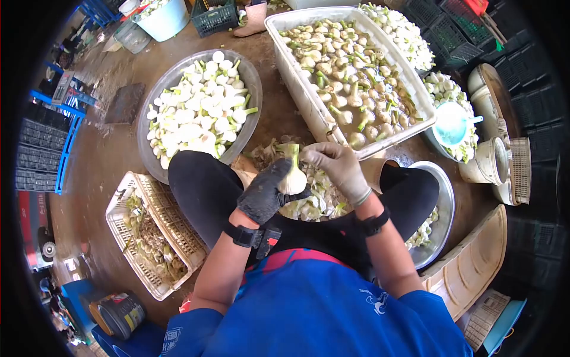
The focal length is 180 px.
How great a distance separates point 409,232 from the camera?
432 millimetres

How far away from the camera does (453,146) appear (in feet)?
2.36

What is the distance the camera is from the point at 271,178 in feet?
0.98

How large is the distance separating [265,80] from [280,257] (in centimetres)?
90.9

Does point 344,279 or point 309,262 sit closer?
point 344,279

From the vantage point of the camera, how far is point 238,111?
0.66 metres

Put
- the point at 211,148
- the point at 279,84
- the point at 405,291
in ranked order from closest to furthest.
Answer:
the point at 405,291 → the point at 211,148 → the point at 279,84

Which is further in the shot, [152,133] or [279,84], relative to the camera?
[279,84]

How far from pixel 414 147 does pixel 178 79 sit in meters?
1.38

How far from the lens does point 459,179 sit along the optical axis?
3.104 feet

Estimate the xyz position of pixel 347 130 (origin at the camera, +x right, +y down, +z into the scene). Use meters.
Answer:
(0.189, -0.192, 0.604)

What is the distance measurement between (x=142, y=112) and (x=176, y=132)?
0.32m

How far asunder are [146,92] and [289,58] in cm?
106.3

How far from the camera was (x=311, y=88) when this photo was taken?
502mm

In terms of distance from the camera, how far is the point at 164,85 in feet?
2.18

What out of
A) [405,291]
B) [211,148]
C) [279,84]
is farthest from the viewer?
[279,84]

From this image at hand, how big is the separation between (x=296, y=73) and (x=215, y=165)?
1.244 ft

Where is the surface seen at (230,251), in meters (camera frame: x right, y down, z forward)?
(-0.112, 0.117, 0.294)

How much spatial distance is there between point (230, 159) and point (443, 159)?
1.31m

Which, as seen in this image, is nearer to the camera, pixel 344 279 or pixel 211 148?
pixel 344 279

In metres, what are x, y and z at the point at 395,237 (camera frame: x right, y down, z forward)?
(0.194, 0.101, 0.300)

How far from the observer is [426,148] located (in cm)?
91.7

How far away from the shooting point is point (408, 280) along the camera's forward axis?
263 millimetres
